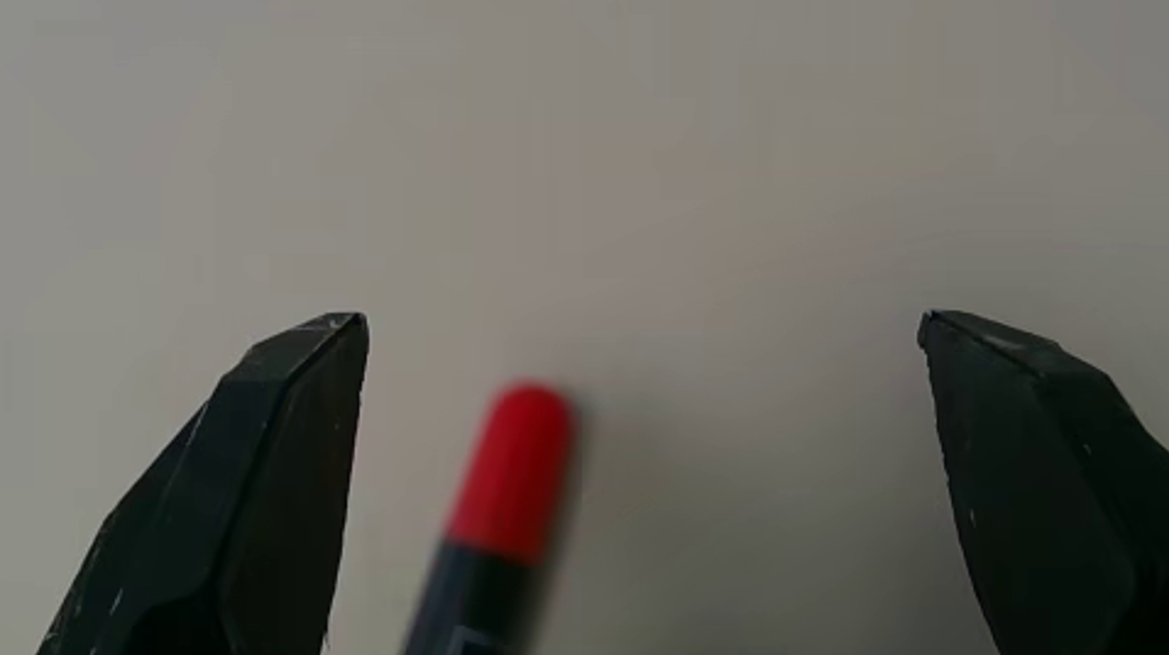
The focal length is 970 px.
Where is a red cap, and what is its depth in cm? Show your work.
Pixel: (502, 514)
Edge pixels: (491, 551), (542, 387)
Size in the image = √((542 − 491)² + (551 − 387)²) = 172 px
Physical size ≈ 3.2 cm
Depth = focal length × physical size ÷ size in the image = 970 × 3.2 ÷ 172 = 18.0 cm
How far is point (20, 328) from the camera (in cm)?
21.3
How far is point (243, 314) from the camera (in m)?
0.21
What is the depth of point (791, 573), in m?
0.17
